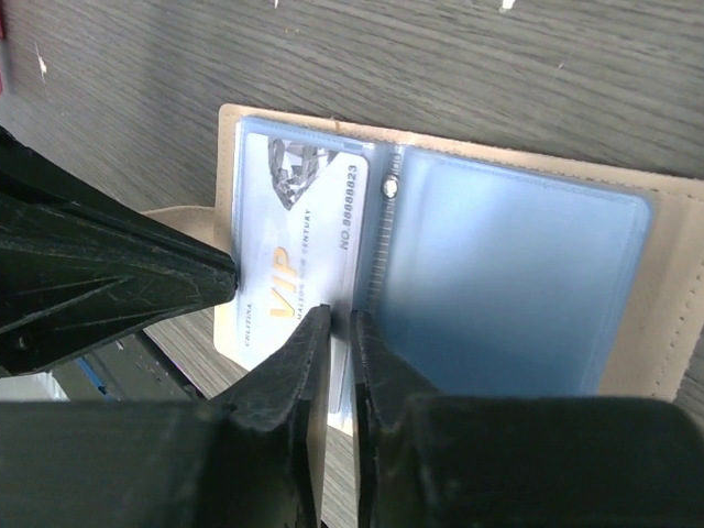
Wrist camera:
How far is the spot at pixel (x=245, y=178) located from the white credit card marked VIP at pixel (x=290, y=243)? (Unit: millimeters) 31
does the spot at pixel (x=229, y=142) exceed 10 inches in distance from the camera no
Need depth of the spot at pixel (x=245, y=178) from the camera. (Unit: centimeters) 17.0
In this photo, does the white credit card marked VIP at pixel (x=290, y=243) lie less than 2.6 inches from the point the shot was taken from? no
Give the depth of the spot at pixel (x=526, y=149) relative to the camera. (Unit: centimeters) 11.7
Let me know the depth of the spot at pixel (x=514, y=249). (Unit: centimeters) 11.7
